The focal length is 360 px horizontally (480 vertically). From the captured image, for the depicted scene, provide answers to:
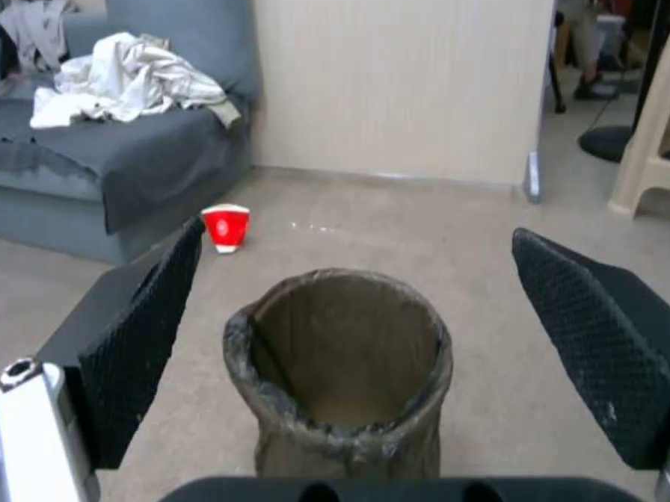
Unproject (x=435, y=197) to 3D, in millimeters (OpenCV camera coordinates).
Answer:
(384, -152, 1391)

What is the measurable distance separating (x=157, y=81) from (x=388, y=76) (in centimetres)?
86.9

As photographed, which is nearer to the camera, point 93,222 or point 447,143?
point 93,222

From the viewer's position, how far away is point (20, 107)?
148.1cm

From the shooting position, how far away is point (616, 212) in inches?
48.24

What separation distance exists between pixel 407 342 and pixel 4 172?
1.33 meters

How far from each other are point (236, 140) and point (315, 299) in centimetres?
111.1

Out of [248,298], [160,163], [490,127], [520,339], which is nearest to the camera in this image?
[520,339]

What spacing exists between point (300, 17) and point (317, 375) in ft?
4.01

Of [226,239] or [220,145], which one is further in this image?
[220,145]

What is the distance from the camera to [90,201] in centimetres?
102.9

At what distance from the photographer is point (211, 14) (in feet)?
4.56

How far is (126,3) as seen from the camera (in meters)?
1.44

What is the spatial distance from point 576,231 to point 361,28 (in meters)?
0.92

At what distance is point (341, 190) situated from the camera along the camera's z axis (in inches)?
58.03

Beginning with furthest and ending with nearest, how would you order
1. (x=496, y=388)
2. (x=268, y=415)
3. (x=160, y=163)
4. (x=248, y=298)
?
1. (x=160, y=163)
2. (x=248, y=298)
3. (x=496, y=388)
4. (x=268, y=415)

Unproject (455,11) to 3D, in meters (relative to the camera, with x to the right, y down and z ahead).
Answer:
(0.427, -0.638, 1.284)

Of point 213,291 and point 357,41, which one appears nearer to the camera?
point 213,291

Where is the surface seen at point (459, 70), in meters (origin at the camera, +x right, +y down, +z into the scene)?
(0.463, -0.502, 1.345)

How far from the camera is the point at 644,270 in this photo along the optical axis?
98.2 centimetres

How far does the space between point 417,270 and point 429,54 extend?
68.1cm

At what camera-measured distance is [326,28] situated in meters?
1.43

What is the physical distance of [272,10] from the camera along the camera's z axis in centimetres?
146.5
